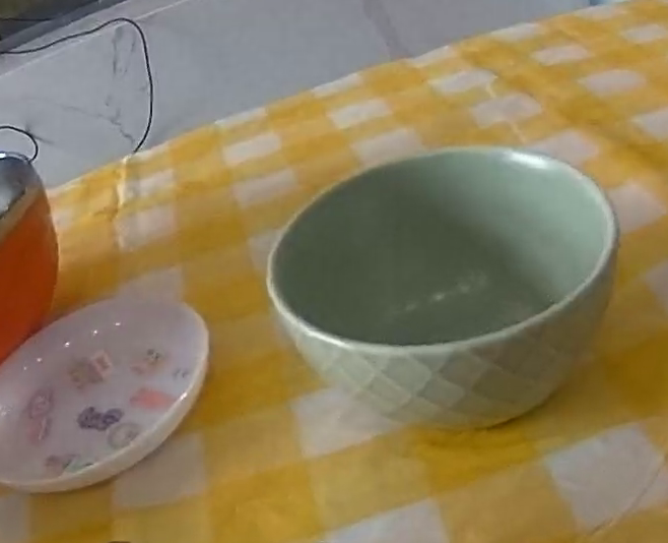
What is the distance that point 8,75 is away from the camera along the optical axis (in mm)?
1376

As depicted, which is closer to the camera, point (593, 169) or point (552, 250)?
point (552, 250)

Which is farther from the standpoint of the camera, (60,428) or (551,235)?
(60,428)

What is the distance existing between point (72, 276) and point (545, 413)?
24.8 centimetres

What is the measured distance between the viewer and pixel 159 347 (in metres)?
0.290

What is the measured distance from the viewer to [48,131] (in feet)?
4.749

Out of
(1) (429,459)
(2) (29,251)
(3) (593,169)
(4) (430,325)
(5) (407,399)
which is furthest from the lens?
(3) (593,169)

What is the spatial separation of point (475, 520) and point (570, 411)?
1.87 inches

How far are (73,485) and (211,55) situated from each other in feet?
4.382

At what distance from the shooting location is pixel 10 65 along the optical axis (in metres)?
1.396

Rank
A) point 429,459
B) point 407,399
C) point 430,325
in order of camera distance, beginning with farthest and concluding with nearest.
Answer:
point 430,325, point 429,459, point 407,399

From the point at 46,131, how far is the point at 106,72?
172 mm

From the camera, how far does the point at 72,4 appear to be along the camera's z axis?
1604 mm

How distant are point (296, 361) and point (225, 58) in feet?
4.264

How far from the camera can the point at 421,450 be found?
0.223 metres

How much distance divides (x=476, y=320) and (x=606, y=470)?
0.237ft

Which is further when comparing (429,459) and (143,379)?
(143,379)

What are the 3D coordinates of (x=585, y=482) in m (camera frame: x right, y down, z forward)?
(0.071, 0.056, 0.198)

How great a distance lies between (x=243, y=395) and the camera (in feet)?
0.864

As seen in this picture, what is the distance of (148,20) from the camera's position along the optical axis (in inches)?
55.06

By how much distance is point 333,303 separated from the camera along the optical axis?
0.238m

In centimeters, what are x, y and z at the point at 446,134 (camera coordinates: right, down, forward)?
(5.9, -7.1, 38.7)

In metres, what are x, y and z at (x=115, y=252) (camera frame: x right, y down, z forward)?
(-0.110, -0.011, 0.376)
